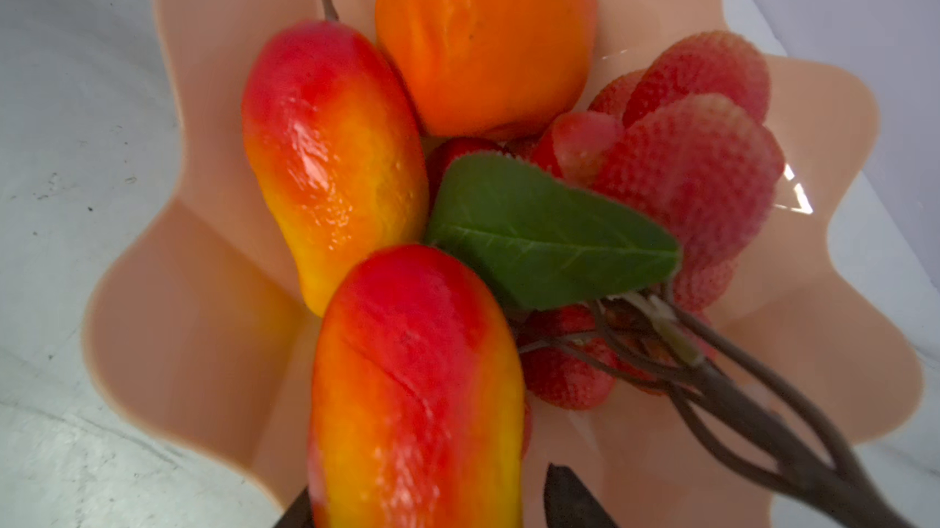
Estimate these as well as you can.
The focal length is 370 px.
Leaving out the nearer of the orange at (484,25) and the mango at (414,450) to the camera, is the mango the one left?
no
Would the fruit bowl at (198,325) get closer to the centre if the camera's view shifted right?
no
